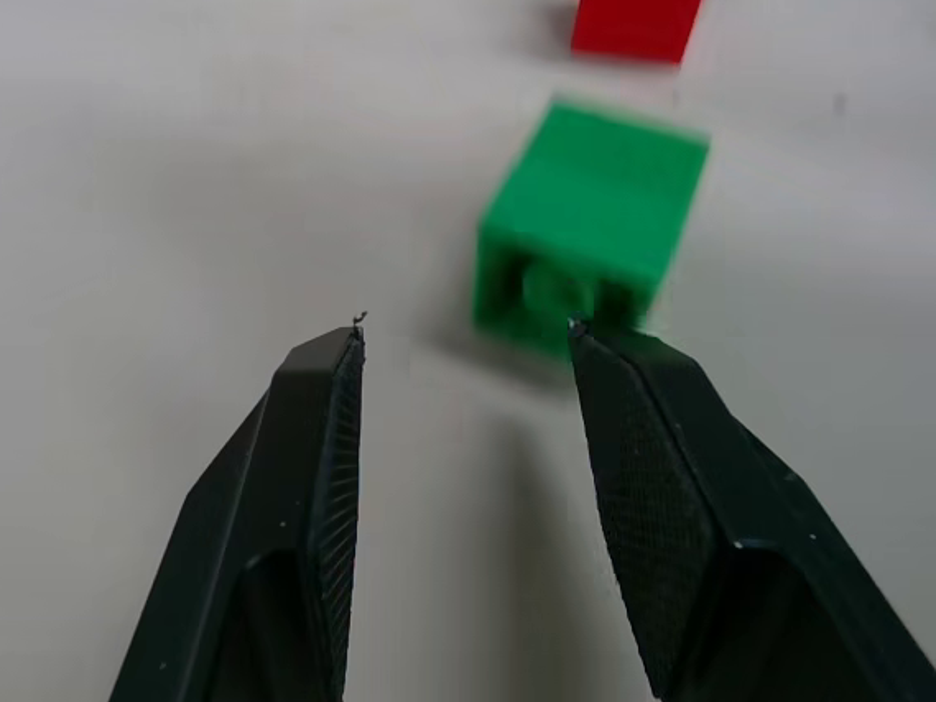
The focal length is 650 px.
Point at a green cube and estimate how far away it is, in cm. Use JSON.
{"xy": [583, 224], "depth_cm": 10.3}
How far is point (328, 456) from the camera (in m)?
0.067
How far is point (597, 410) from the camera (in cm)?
9.5
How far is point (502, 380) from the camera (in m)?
0.118
